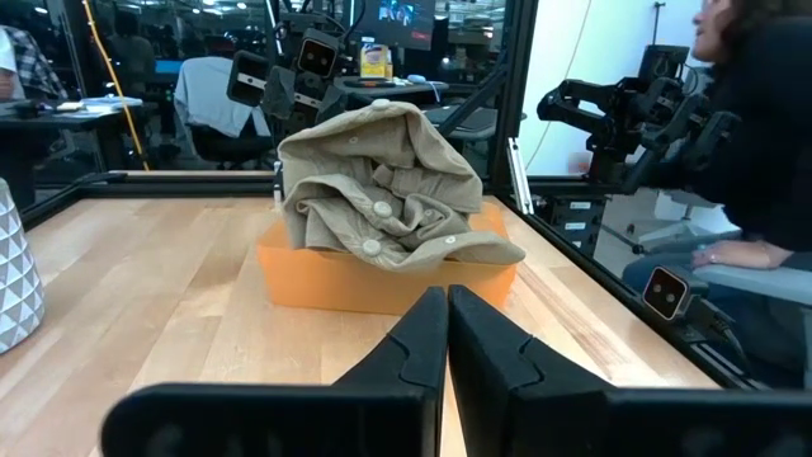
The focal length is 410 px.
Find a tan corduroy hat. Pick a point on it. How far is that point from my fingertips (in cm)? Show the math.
Where the fingertips would meet: pixel (447, 304), depth ≈ 11.0 cm
Tan corduroy hat: pixel (382, 184), depth ≈ 42.4 cm
Forward = object depth - fingertip depth = 42.4 - 11.0 = 31.4 cm
Right of the fingertips ≈ -3.8 cm
Down from the fingertips ≈ -6.8 cm
Straight-line distance = √(forward² + right² + down²) = √(31.4² + (-3.8)² + (-6.8)²) = 32.4 cm
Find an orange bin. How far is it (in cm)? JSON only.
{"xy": [320, 279], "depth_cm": 41.3}
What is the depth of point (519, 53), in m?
0.72
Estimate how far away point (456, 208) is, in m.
0.39
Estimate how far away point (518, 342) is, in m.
0.07
